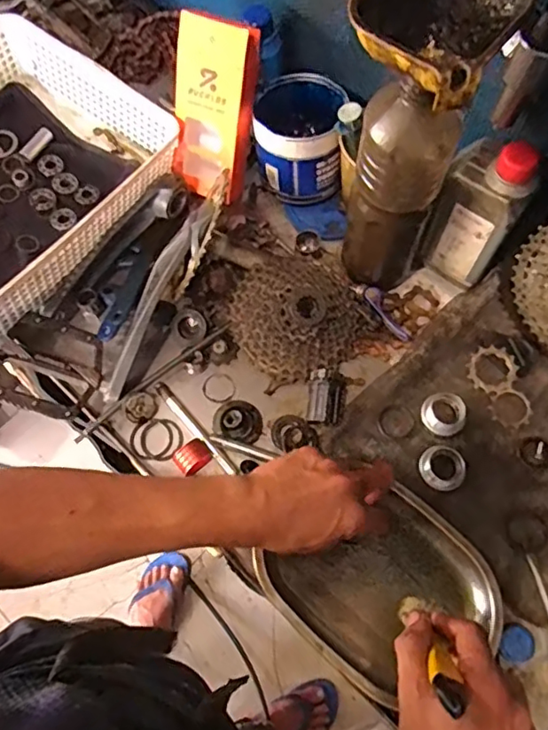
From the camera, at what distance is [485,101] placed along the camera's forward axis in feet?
1.700

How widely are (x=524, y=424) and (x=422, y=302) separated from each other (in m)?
0.164

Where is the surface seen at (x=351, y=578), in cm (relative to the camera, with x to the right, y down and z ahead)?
(7.3, 20.0, 53.8)

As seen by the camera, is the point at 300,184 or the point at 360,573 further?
the point at 300,184

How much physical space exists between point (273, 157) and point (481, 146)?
0.707ft

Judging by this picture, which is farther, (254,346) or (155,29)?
(155,29)

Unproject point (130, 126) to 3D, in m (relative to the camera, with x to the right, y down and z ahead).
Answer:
(-0.170, -0.283, 0.678)

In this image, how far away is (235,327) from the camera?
1.934ft

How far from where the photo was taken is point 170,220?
2.148ft

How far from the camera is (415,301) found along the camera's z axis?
0.621 m

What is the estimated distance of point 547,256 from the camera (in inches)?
20.69

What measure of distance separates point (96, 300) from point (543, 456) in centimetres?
48.3

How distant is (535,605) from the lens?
514mm

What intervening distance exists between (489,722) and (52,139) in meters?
0.701

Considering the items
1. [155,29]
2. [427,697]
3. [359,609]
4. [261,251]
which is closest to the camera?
[427,697]

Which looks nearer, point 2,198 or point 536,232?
point 536,232

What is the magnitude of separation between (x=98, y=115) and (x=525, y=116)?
0.476m

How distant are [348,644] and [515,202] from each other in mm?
418

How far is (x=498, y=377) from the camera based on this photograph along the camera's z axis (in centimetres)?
58.8

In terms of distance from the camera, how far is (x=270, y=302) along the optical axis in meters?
0.570

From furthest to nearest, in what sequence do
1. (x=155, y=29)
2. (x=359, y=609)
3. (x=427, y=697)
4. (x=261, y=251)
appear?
1. (x=155, y=29)
2. (x=261, y=251)
3. (x=359, y=609)
4. (x=427, y=697)

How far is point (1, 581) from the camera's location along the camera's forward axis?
0.380 meters

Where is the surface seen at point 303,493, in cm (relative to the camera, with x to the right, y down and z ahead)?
(2.4, 10.2, 45.6)
